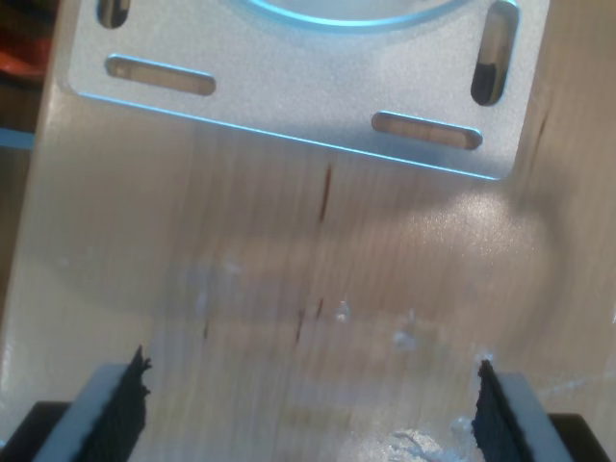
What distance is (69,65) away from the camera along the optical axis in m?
0.161

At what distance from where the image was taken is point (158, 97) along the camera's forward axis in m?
0.161

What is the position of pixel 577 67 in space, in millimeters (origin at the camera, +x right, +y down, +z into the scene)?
(74, -46, 167)

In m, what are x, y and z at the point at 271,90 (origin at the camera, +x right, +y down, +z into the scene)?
(-0.012, -0.038, 0.162)

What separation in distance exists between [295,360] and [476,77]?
0.317 ft

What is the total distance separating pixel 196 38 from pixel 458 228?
0.297 feet

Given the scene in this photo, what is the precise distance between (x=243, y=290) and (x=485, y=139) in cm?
8.1

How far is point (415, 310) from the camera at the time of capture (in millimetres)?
172

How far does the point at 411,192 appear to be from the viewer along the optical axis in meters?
0.169

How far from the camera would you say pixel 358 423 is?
174 millimetres

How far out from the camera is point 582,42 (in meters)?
0.167

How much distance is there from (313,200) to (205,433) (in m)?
0.076

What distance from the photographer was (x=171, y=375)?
0.566 ft

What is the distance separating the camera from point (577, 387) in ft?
0.572

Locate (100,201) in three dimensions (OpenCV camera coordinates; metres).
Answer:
(-0.061, -0.008, 0.168)

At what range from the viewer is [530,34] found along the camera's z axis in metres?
0.161

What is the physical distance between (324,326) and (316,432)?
32 millimetres

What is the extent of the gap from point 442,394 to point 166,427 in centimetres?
8.2
